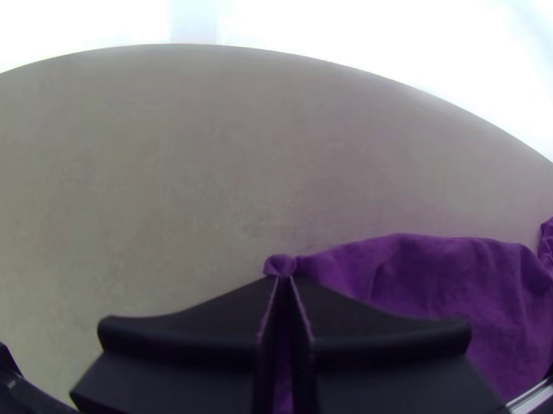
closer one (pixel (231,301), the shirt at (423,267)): Pixel (231,301).
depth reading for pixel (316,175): 15.2 cm.
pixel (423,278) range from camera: 14.1 cm.
